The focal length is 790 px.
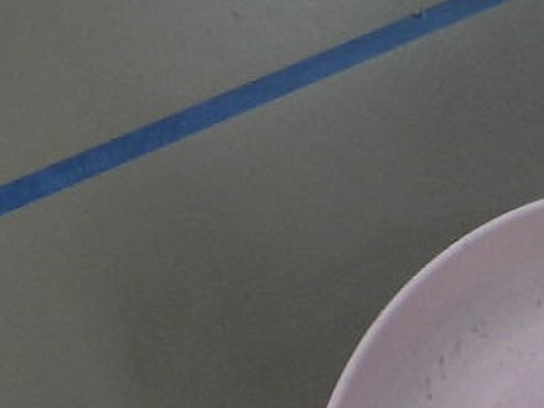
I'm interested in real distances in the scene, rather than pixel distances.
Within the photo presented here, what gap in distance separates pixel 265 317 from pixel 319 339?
1.7 cm

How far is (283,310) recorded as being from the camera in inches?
9.59

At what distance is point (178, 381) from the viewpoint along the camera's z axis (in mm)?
231

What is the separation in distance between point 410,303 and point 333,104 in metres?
0.081

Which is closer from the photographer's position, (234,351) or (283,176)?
(234,351)

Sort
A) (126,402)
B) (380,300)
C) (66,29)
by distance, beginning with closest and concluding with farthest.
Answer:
(126,402) → (380,300) → (66,29)

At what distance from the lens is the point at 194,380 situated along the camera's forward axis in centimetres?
23.2

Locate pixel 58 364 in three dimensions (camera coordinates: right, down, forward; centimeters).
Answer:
(-6.2, 4.7, 22.8)

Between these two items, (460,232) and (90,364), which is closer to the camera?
(90,364)

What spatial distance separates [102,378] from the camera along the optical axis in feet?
0.750

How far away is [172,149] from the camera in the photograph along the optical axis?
260mm

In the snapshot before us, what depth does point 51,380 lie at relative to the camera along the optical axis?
0.226m

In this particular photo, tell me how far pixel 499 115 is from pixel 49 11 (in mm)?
163

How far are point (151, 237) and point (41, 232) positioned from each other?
0.035 m

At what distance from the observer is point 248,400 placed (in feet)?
0.760

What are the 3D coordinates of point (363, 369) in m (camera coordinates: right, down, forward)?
(0.024, 0.045, 0.221)

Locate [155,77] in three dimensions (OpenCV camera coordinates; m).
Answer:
(-0.041, -0.044, 0.270)

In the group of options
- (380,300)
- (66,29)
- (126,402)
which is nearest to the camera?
(126,402)

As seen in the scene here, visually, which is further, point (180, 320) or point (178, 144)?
point (178, 144)

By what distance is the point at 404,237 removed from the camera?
0.258 m

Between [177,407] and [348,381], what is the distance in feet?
0.162

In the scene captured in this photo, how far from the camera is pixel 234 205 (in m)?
0.255

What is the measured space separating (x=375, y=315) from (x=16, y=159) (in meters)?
0.124
